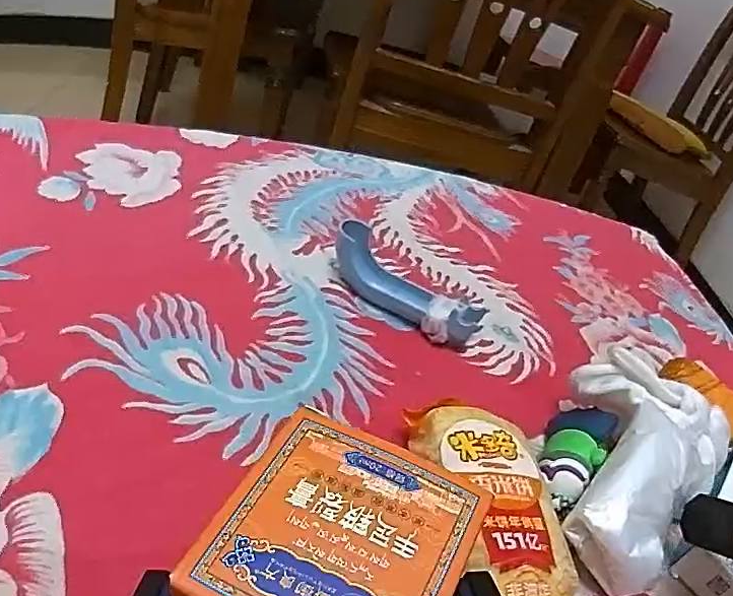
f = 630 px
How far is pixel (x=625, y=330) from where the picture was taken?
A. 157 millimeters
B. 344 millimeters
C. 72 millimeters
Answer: B
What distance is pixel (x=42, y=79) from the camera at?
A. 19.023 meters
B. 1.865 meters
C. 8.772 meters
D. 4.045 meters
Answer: B
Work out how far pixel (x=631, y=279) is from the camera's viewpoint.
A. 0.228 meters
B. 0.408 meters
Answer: B
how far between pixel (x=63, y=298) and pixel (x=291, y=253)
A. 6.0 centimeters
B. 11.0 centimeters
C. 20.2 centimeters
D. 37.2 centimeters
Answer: B
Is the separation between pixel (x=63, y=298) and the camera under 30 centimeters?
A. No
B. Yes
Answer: B
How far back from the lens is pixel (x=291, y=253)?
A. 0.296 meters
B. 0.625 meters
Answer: A
